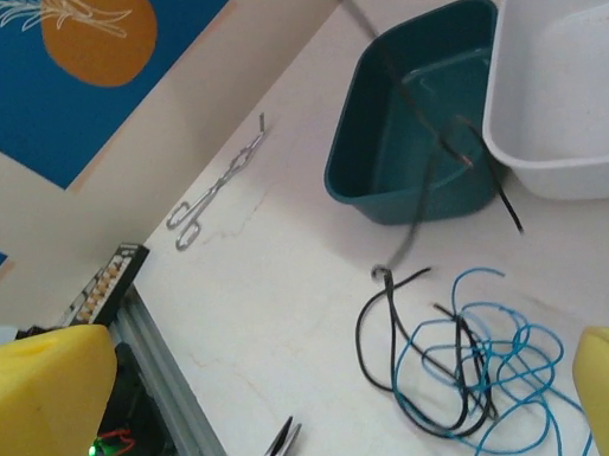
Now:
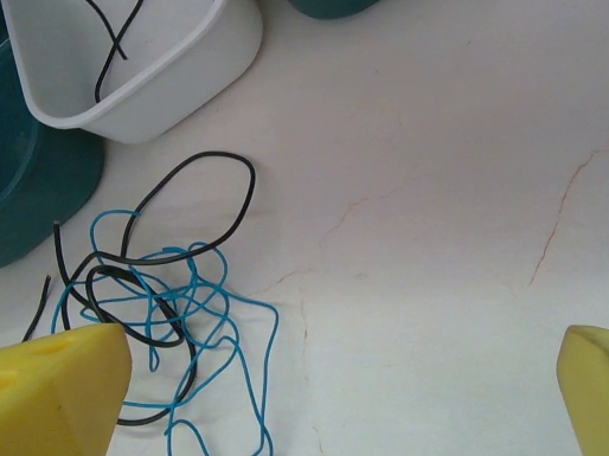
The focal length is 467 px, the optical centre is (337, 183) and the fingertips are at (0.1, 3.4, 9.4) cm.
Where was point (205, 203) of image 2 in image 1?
[567, 285]
